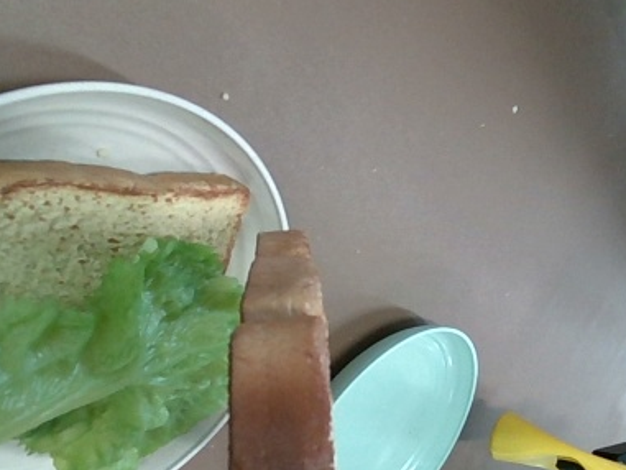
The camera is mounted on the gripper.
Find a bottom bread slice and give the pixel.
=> (18,263)
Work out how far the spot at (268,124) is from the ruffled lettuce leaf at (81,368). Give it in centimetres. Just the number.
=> 14.1
